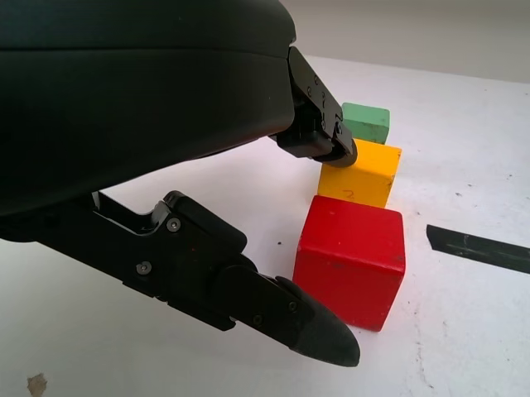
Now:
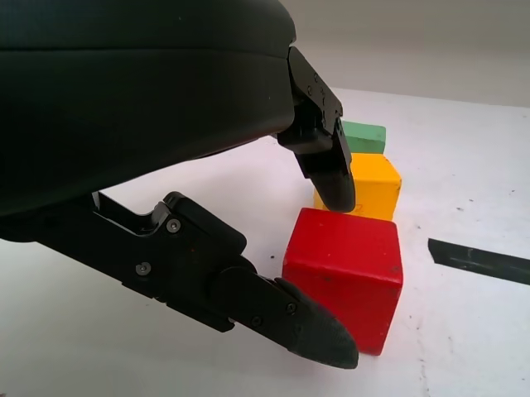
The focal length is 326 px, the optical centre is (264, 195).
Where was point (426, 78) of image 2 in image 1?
[430, 51]
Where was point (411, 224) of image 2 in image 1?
[411, 210]
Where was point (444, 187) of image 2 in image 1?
[444, 171]
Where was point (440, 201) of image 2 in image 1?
[440, 186]
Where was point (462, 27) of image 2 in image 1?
out of view
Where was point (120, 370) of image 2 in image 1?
[141, 353]
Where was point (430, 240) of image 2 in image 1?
[428, 226]
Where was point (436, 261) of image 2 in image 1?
[433, 248]
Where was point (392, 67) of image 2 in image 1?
[396, 38]
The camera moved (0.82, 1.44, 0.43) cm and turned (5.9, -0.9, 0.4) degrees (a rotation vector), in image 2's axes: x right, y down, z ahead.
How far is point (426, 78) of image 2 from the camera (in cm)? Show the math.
In image 1: (430, 51)
Lens distortion: small
Without the rotation = (430, 51) rotated by (-5.9, 0.9, -0.4) degrees = (429, 87)
Disparity in y = 87 - 78 = 9 px, too small to triangulate
Depth by eye ~ 57.4 cm
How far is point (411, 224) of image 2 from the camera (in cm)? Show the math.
In image 1: (411, 210)
Lens distortion: small
Without the rotation = (411, 210) rotated by (-5.9, 0.9, -0.4) degrees = (419, 243)
Disparity in y = 243 - 224 = 19 px
Pixels from centre = 243 - 195 = 48 px
Depth = (focal length * move down - pixels from centre * move ahead) / disparity = (326 * 1.44 - 48 * 0.43) / 19 = (469.44 - 20.64) / 19 = 448.8 / 19 = 23.6 cm
